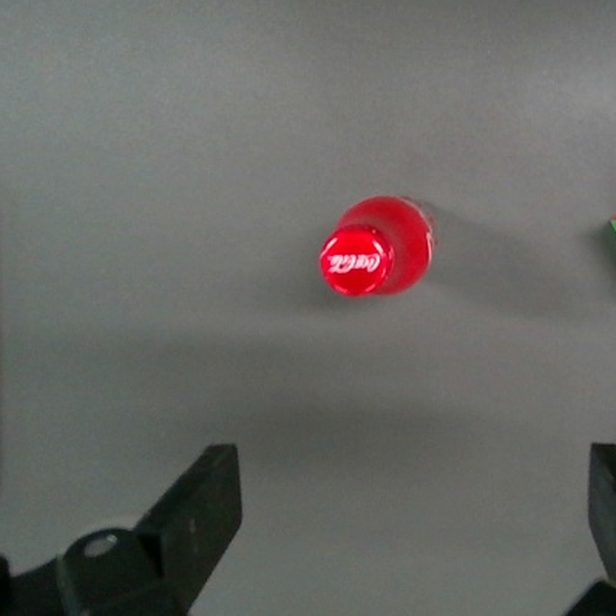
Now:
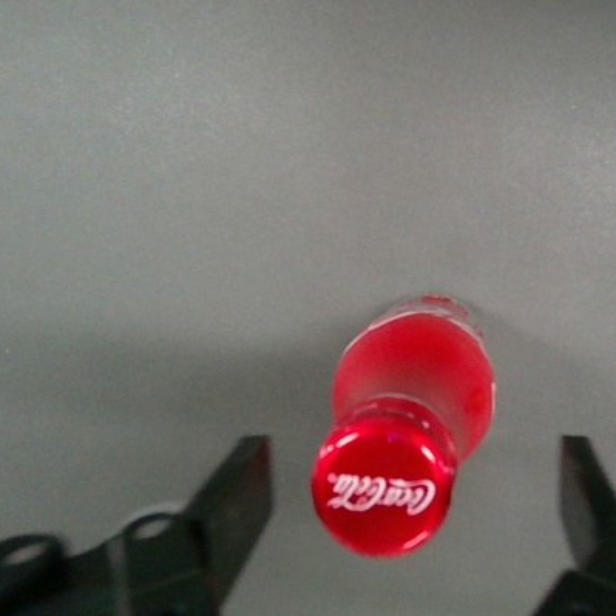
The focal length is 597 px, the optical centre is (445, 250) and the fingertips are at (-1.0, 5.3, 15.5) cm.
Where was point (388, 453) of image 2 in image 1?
[356, 243]
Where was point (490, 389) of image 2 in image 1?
[426, 239]
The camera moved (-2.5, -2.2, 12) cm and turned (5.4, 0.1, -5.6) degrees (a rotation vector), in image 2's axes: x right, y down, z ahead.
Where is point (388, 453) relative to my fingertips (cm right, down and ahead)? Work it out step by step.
Match in image 1: (356, 243)
Lens distortion: small
Without the rotation = (356, 243) rotated by (-5.4, -0.1, 5.6) degrees = (353, 291)
Shift in y = 291 - 453 = -162 px
Pixels from centre = 291 - 250 = 41 px
Depth = (focal length * move down - pixels from centre * move ahead) / shift = (597 * (-2.2) - 41 * 12) / (-162) = (-1313.4 - 492) / (-162) = -1805.4 / (-162) = 11.1 cm
Right of the camera = (x - centre x) * depth / focal length = (388 - 445) * 11.1 / 597 = -1.1 cm
Down from the camera = (y - centre y) * depth / focal length = (453 - 250) * 11.1 / 597 = 3.8 cm
Offset = (right, down, depth) - fingertips = (-1.1, 3.8, 11.1) - (-1.0, 5.3, 15.5) = (-0.1, -1.5, -4.4) cm
Is that point where the fingertips would close? no
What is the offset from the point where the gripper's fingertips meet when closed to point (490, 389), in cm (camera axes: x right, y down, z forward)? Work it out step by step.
Match in image 1: (426, 239)
Lens distortion: small
Without the rotation = (426, 239) rotated by (-5.4, -0.1, 5.6) degrees = (423, 293)
Shift in y = 293 - 389 = -96 px
Pixels from centre = 293 - 250 = 43 px
Depth = (focal length * move down - pixels from centre * move ahead) / shift = (597 * (-2.2) - 43 * 12) / (-96) = (-1313.4 - 516) / (-96) = -1829.4 / (-96) = 19.1 cm
Right of the camera = (x - centre x) * depth / focal length = (490 - 445) * 19.1 / 597 = 1.4 cm
Down from the camera = (y - centre y) * depth / focal length = (389 - 250) * 19.1 / 597 = 4.4 cm
Offset = (right, down, depth) - fingertips = (1.4, 4.4, 19.1) - (-1.0, 5.3, 15.5) = (2.4, -0.9, 3.6) cm
Is that point where the fingertips would close? no
